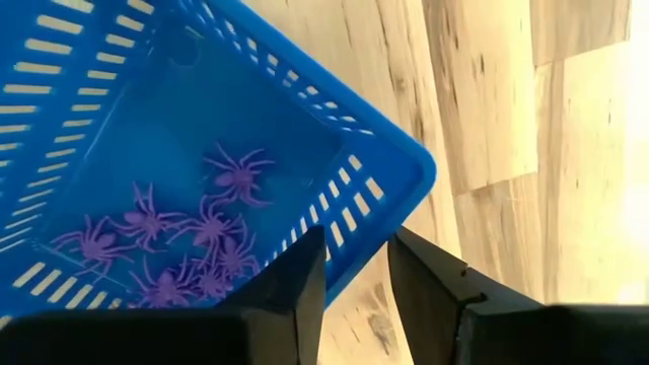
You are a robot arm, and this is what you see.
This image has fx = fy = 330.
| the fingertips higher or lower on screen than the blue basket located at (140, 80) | lower |
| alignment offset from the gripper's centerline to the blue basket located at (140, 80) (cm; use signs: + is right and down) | (-9, -5) |
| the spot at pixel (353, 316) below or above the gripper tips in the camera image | below |
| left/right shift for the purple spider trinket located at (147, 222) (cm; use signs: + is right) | -10 |
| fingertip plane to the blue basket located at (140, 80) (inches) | 2 |
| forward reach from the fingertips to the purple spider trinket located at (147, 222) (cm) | 4 |
